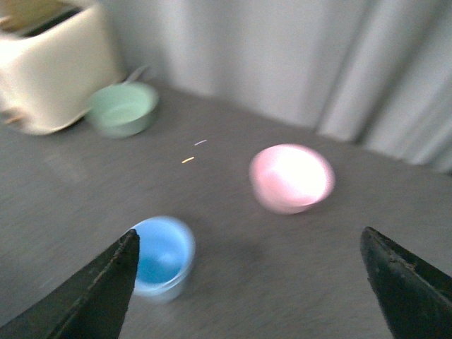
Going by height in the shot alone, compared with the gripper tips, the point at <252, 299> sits lower.
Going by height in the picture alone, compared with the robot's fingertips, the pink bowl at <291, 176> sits higher.
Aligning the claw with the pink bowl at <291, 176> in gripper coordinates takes 104 mm right and 181 mm down.
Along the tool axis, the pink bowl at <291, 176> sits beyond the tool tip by 344 mm.
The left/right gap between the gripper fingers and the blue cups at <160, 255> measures 90 mm left.
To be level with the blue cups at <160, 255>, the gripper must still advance 174 mm.
